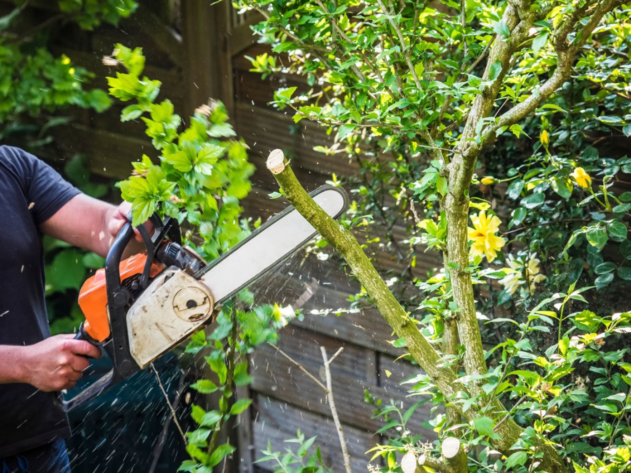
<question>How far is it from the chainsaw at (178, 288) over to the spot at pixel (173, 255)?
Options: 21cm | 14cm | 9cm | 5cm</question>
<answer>9cm</answer>
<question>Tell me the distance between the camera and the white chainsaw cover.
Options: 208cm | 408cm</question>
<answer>208cm</answer>
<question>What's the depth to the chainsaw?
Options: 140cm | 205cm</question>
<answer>205cm</answer>
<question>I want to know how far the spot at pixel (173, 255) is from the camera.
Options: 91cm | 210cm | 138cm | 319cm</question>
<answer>210cm</answer>
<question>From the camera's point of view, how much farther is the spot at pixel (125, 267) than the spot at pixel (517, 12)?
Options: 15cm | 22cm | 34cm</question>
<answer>34cm</answer>
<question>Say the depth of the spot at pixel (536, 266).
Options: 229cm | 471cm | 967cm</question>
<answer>229cm</answer>
